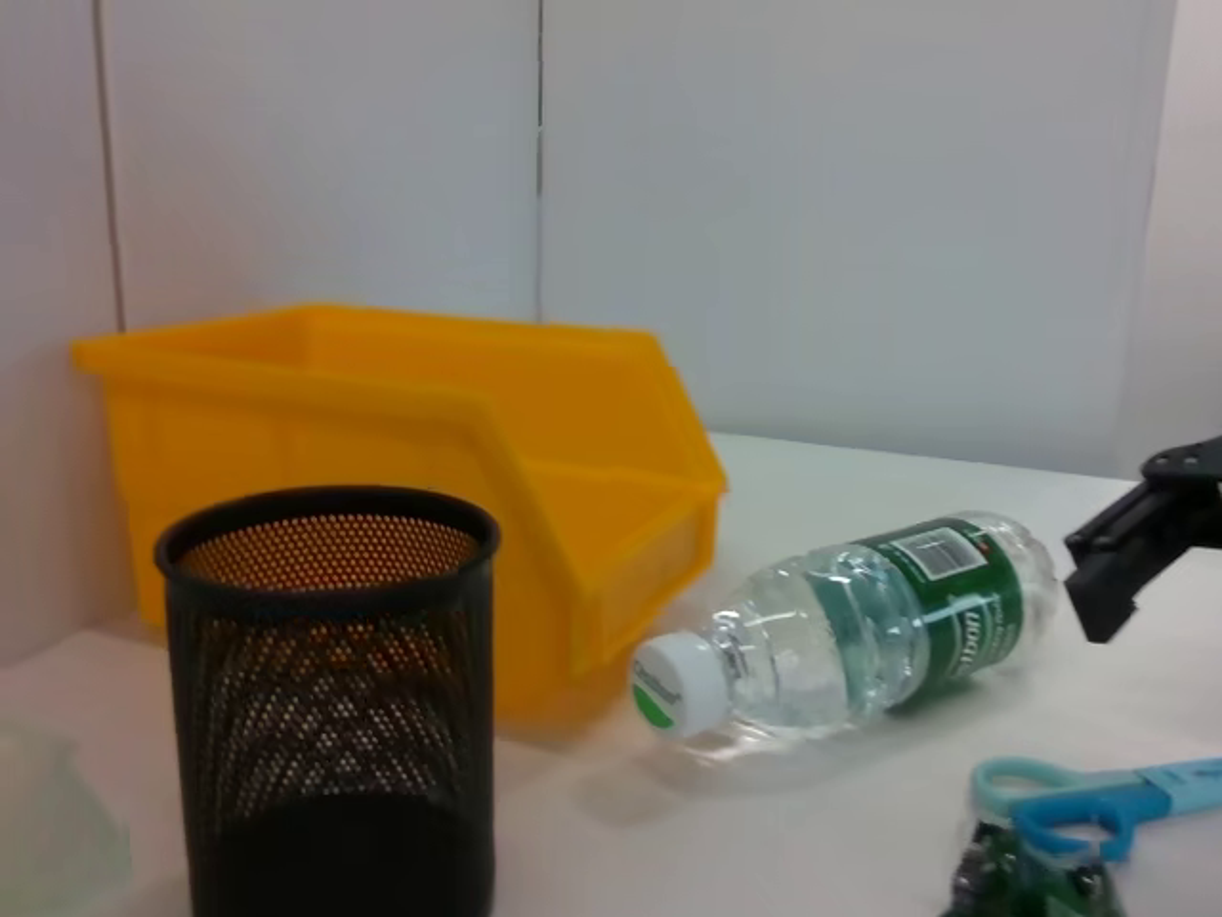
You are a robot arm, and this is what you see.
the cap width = 3cm
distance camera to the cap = 36cm
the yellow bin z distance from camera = 50cm
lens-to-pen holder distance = 25cm
